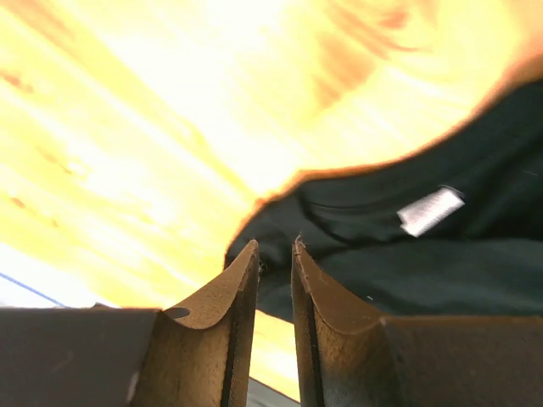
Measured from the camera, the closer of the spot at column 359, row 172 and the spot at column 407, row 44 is the spot at column 407, row 44.
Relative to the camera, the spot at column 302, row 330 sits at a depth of 10 cm.
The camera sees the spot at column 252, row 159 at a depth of 19 cm.
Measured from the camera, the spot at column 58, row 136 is 21 cm away.
